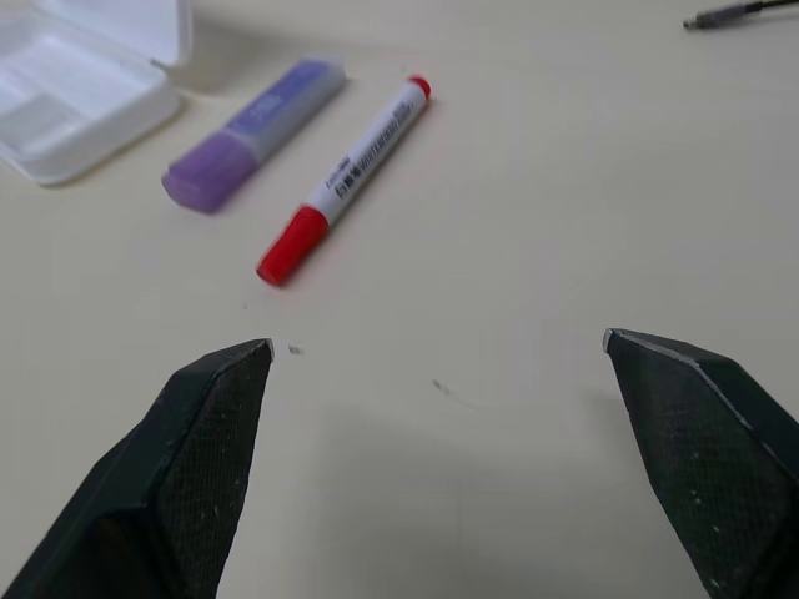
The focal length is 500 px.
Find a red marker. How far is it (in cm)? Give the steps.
Position in the image: (317, 215)
Edges: (333, 171), (358, 190)
Span in the image = sqrt((358 - 333)^2 + (190 - 171)^2) = 31 px
Physical span: about 1.2 cm
Depth = focal length * physical span / span in the image = 500 * 1.2 / 31 = 19.4 cm
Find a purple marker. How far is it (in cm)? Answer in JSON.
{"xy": [201, 181], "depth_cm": 20.6}
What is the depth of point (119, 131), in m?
0.248
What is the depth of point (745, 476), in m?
0.063
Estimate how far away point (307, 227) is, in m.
0.187
